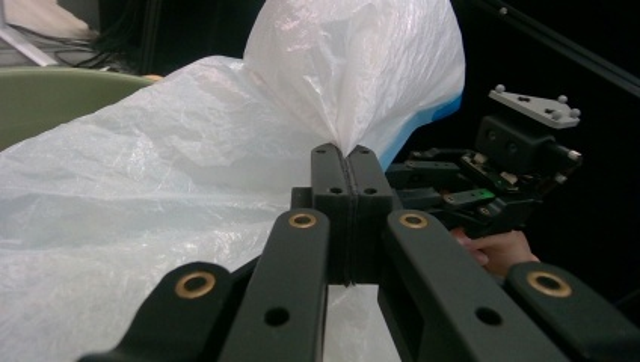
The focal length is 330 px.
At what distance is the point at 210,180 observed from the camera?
15.4 centimetres

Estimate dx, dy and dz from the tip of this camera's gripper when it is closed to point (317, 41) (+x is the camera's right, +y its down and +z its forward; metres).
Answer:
(-0.006, -0.048, 0.016)

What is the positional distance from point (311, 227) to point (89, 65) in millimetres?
1997

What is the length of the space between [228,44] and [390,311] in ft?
5.085

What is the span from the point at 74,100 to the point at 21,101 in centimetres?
2.7

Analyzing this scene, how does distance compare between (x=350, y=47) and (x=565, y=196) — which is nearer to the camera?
(x=350, y=47)

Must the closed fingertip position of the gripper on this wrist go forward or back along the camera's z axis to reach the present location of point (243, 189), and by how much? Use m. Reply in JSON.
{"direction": "forward", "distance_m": 0.050}

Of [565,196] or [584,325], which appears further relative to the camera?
[565,196]

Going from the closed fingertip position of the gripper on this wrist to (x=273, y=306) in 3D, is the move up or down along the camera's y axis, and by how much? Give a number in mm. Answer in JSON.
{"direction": "down", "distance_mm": 25}

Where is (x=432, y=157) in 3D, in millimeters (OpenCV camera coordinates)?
(92, -19, 267)

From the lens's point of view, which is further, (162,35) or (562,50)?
(162,35)

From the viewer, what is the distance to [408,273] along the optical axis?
0.214ft

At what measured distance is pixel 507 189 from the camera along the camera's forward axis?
223 mm

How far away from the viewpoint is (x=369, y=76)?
0.118m

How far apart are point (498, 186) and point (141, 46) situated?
168.5 cm

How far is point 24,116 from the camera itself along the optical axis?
0.186 m

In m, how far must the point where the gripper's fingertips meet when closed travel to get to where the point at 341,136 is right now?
0.018

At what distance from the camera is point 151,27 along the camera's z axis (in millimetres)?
1402

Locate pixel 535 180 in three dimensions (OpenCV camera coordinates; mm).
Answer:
(151, -1, 229)

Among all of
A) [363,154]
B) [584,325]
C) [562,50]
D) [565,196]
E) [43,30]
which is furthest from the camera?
[43,30]

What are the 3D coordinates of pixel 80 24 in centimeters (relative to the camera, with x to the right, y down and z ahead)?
(-139.2, -91.1, 189.1)

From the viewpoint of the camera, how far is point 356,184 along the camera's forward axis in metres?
0.092

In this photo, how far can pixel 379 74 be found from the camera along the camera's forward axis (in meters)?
0.119

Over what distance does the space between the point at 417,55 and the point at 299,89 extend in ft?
0.166

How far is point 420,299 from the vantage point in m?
0.060

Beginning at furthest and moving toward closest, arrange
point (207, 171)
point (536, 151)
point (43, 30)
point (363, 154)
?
point (43, 30) > point (536, 151) > point (207, 171) > point (363, 154)

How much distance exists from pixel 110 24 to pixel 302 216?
1978 mm
